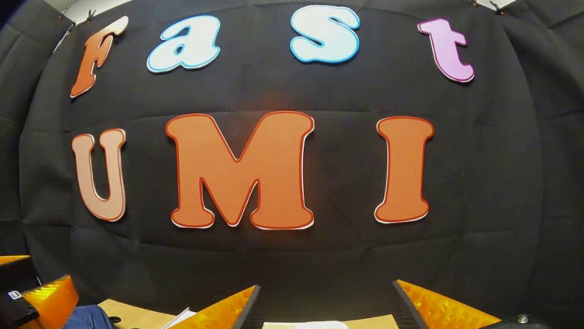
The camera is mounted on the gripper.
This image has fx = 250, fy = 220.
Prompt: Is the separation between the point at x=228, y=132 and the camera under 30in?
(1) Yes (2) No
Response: (1)

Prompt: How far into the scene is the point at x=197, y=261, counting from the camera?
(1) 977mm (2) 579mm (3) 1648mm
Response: (2)

